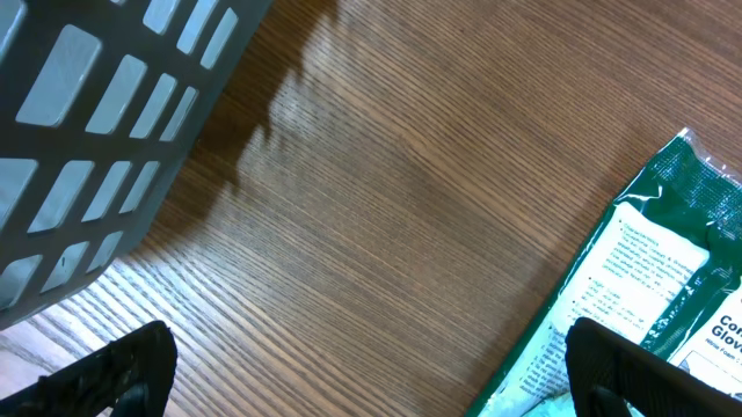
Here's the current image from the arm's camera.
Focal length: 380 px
### To tow the grey basket at (x=117, y=65) closer to the centre of the photo, which side of it should the rope be tied to, right or left?
Right

### To push the packet at (x=650, y=282) off the nearer of the photo's left and right edges, which side of it do I poke, right or left?
Left

